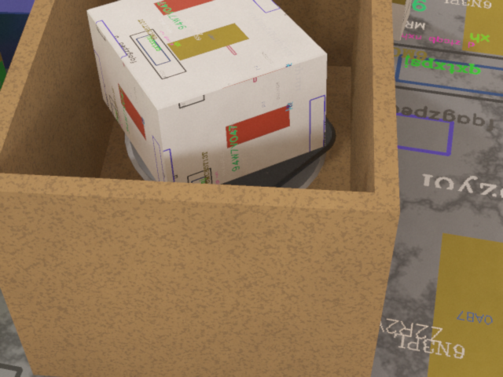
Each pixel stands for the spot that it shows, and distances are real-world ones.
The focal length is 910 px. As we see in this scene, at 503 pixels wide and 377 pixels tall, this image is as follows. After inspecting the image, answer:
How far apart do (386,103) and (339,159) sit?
8.03 inches

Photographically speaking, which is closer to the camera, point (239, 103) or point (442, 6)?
point (239, 103)

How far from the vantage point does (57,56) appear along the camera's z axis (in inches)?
20.59

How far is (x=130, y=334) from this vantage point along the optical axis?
0.503 m

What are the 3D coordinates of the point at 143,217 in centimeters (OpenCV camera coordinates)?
(-5.0, 1.3, 42.3)

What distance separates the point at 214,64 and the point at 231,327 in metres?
0.142

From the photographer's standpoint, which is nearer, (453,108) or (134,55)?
(134,55)

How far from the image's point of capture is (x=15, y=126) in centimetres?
45.4

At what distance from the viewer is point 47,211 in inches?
16.77

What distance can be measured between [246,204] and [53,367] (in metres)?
0.197

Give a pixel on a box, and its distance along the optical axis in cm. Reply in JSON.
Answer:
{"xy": [210, 85], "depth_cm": 43.9}

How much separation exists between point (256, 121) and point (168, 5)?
87 millimetres

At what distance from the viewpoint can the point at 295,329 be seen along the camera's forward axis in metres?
0.486

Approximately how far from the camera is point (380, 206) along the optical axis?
0.409 meters

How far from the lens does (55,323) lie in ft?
1.642

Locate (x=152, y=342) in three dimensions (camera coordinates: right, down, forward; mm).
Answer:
(-55, 86, 507)

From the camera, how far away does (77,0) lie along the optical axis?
560mm

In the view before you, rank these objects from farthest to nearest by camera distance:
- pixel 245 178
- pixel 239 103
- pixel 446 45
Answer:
pixel 446 45 → pixel 245 178 → pixel 239 103
